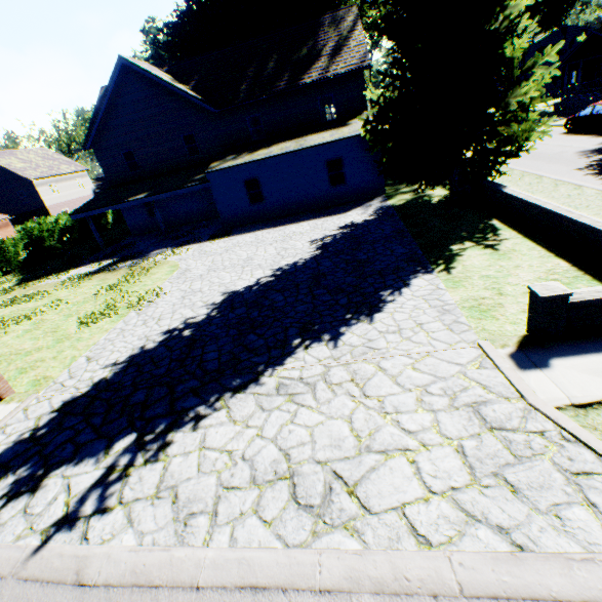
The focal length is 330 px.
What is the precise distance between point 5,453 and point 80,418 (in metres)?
1.29

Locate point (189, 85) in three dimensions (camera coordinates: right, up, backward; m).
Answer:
(-8.26, 15.92, -23.91)

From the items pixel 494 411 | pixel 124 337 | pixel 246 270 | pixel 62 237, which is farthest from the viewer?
pixel 62 237

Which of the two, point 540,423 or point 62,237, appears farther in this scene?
point 62,237

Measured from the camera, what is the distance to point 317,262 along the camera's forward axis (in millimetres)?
11699

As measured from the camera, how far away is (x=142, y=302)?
39.9 ft

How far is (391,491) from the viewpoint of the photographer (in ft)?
13.2

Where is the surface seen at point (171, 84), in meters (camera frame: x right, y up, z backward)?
(-8.56, 14.33, -21.42)

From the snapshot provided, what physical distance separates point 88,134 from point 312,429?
27.8 metres

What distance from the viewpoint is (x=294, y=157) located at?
1862 cm

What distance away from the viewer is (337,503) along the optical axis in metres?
4.06

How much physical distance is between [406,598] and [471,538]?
88cm

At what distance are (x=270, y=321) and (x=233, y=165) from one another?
1379cm

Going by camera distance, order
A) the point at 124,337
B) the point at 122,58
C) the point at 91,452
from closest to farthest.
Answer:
the point at 91,452
the point at 124,337
the point at 122,58

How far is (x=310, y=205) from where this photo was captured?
19.8 m

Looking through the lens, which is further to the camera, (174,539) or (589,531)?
(174,539)

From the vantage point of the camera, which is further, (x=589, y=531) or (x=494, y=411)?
(x=494, y=411)

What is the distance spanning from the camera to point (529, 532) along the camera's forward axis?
3366 mm

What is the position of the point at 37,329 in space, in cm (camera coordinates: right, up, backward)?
(-974, -105, -1210)

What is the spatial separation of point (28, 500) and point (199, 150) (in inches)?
924

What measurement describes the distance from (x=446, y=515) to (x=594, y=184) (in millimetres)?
14533

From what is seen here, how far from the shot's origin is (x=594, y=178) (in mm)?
12888

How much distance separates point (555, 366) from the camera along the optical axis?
5.08 meters
